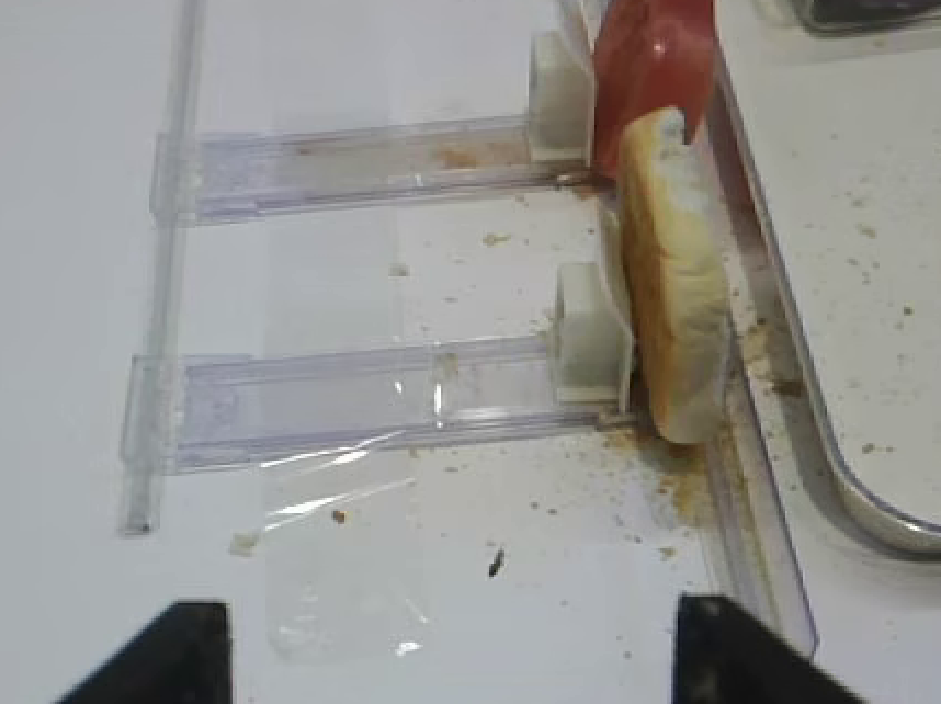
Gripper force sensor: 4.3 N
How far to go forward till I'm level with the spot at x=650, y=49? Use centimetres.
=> 24.2
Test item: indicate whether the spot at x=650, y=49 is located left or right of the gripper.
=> right
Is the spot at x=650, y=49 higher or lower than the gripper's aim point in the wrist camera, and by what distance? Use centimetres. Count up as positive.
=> +5.7
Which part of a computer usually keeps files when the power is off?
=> The storage drive
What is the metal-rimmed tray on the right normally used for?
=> Holding or carrying food
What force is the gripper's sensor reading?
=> 4.3 N
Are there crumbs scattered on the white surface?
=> Yes, there are crumbs
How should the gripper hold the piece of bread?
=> Grip it gently so that it doesn't get crushed or crumble.
